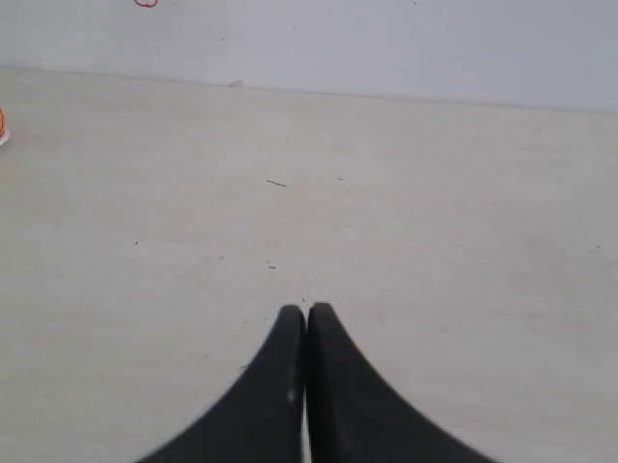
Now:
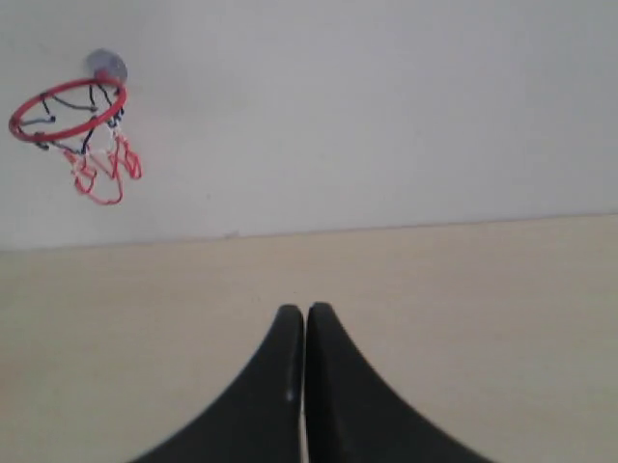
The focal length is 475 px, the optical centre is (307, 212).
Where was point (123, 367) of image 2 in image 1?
[134, 140]
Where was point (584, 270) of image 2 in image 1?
[524, 140]
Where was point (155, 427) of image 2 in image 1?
[159, 173]
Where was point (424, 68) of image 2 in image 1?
out of view
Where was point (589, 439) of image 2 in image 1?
[493, 218]
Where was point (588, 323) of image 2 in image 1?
[515, 166]
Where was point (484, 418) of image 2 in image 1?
[418, 199]
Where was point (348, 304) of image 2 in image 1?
[328, 133]
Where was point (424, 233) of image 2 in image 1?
[402, 105]
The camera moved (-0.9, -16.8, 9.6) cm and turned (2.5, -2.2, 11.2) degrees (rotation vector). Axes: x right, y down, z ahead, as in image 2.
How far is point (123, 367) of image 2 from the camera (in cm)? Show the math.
Match in image 1: (134, 140)
Lens distortion: small
Corrected for the turn = (134, 140) rotated by (-2.5, 2.2, -11.2) degrees = (146, 194)
Parallax in y = 194 - 367 = -173 px
Pixels from centre = 194 - 212 = -18 px
Depth = (focal length * move down - pixels from centre * move ahead) / parallax = (475 * (-16.8) - (-18) * 9.6) / (-173) = (-7980 - (-172.8)) / (-173) = -7807.2 / (-173) = 45.1 cm
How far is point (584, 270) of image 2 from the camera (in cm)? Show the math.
Match in image 1: (524, 140)
Lens distortion: small
Corrected for the turn = (524, 140) rotated by (-2.5, 2.2, -11.2) degrees = (528, 117)
Parallax in y = 117 - 270 = -153 px
Pixels from centre = 117 - 212 = -95 px
Depth = (focal length * move down - pixels from centre * move ahead) / parallax = (475 * (-16.8) - (-95) * 9.6) / (-153) = (-7980 - (-912)) / (-153) = -7068 / (-153) = 46.2 cm
